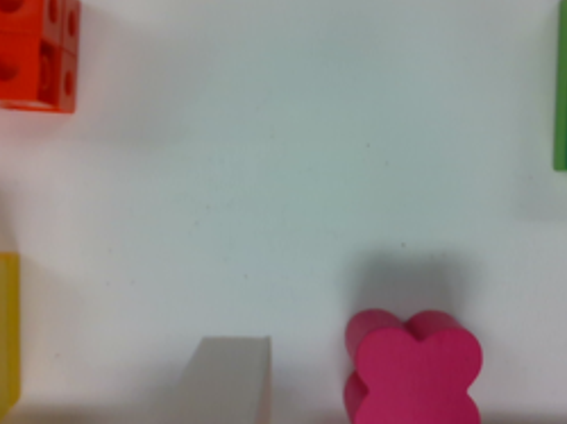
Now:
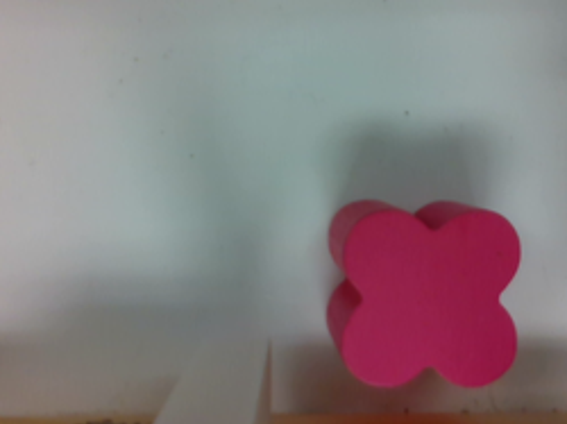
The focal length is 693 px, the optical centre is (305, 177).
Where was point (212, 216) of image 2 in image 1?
[258, 321]
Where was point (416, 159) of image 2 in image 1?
[409, 279]
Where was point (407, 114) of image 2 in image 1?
[403, 245]
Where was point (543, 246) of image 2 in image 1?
[505, 344]
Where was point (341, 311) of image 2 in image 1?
[353, 397]
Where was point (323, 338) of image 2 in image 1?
[340, 412]
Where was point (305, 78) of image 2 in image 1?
[327, 219]
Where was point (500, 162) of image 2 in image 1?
[472, 281]
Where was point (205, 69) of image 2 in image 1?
[255, 213]
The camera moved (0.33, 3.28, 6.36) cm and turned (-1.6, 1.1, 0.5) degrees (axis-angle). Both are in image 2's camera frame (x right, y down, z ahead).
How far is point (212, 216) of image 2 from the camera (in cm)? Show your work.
Same point in image 1: (258, 321)
Lens distortion: small
With the camera's turn undone = (258, 321) rotated by (1.6, -1.1, -0.5) degrees = (246, 302)
Disparity in y = 302 − 216 = 86 px
Pixels from centre = 302 − 177 = 125 px
Depth = (focal length × move down − pixels from centre × move ahead) ÷ disparity = (693 × 3.28 − 125 × 6.36) ÷ 86 = (2273.04 − 795) ÷ 86 = 1478.04 ÷ 86 = 17.2 cm
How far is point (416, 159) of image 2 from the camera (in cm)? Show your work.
Same point in image 1: (409, 279)
Lens distortion: small
With the camera's turn undone = (409, 279) rotated by (1.6, -1.1, -0.5) degrees = (396, 258)
Disparity in y = 258 − 159 = 99 px
Pixels from centre = 258 − 177 = 81 px
Depth = (focal length × move down − pixels from centre × move ahead) ÷ disparity = (693 × 3.28 − 81 × 6.36) ÷ 99 = (2273.04 − 515.16) ÷ 99 = 1757.88 ÷ 99 = 17.8 cm
